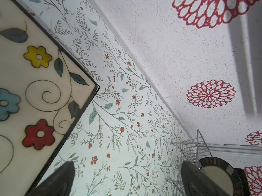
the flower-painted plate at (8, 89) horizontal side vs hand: left
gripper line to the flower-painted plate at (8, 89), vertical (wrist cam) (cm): up by 3.3
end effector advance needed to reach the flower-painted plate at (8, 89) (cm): 8.6
